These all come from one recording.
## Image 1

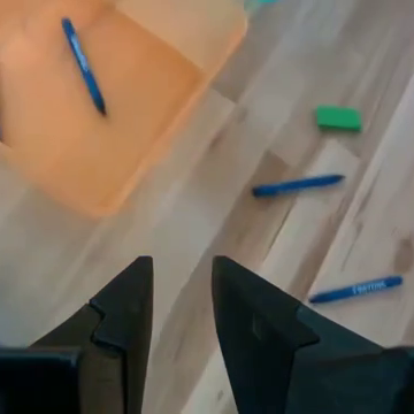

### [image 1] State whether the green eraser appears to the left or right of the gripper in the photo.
Right.

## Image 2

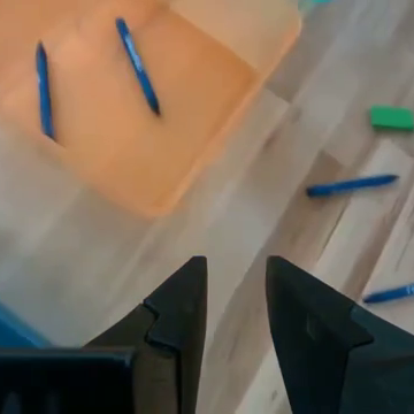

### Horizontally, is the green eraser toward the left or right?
Right.

